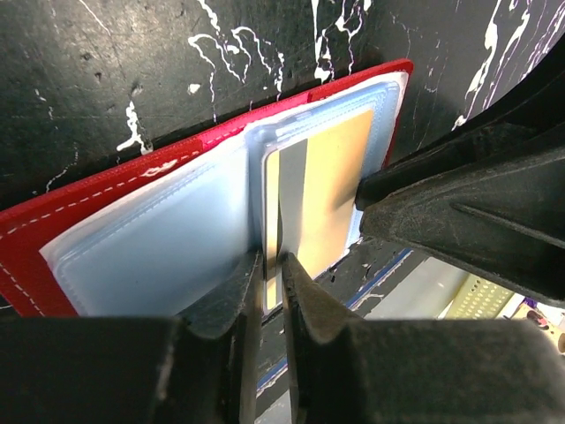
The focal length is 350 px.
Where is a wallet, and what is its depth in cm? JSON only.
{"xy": [139, 238], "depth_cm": 9.7}
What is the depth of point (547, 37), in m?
0.28
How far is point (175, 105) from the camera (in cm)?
9.1
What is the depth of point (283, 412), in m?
0.32
